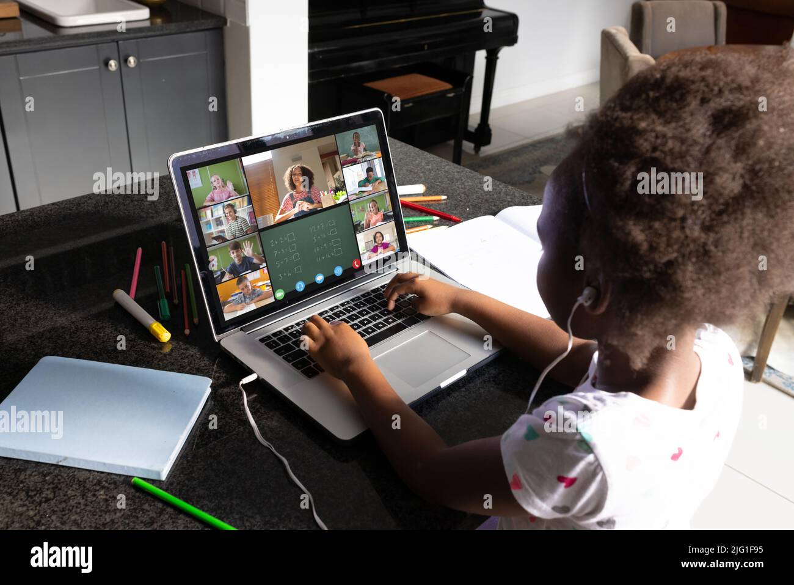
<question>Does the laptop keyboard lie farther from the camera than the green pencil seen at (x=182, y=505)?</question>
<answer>Yes</answer>
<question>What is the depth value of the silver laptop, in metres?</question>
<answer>1.32</answer>
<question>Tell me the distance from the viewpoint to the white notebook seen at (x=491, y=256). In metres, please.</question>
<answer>1.49</answer>
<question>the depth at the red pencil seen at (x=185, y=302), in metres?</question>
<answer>1.31</answer>
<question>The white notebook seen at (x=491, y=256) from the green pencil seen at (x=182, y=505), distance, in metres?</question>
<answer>0.64</answer>
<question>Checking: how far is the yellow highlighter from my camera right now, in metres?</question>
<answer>1.28</answer>
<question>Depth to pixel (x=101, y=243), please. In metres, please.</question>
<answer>1.45</answer>
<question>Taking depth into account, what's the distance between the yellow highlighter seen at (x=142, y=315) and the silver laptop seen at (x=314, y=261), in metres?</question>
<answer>0.23</answer>
